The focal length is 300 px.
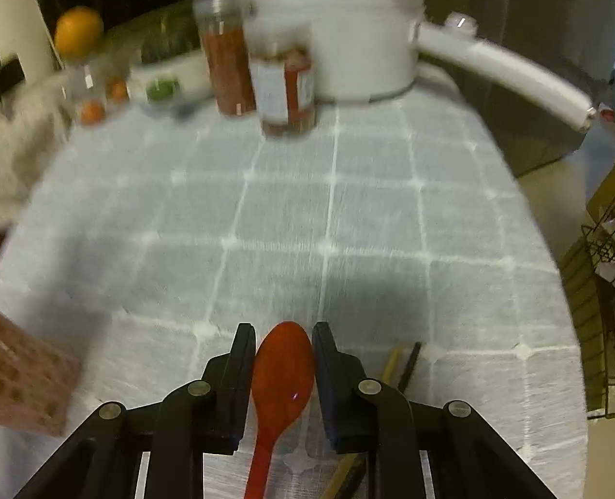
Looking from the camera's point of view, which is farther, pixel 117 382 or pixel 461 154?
pixel 461 154

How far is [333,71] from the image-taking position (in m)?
0.268

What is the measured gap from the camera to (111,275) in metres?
0.203

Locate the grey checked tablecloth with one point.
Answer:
(284,216)

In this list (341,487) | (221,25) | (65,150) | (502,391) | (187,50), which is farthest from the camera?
(65,150)

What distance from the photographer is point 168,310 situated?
7.32 inches

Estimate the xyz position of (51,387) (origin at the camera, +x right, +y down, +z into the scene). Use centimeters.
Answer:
(-16.9, 9.2, 12.6)

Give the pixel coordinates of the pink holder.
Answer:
[8,376]

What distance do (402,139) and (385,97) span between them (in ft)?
0.283

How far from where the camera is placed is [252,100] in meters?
0.302

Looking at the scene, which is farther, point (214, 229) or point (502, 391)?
point (214, 229)

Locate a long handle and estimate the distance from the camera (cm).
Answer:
[503,67], 20.1 cm

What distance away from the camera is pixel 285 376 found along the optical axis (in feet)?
0.409

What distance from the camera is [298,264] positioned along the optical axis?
203 millimetres

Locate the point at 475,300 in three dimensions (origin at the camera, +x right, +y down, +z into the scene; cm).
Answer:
(11.5, 3.4, 17.9)

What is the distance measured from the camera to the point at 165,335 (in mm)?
175

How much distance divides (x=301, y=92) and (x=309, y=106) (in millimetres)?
20

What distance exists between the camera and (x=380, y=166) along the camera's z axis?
0.251 meters

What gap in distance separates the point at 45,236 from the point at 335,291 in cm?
30.5

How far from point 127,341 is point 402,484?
194 millimetres

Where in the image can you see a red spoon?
[284, 376]
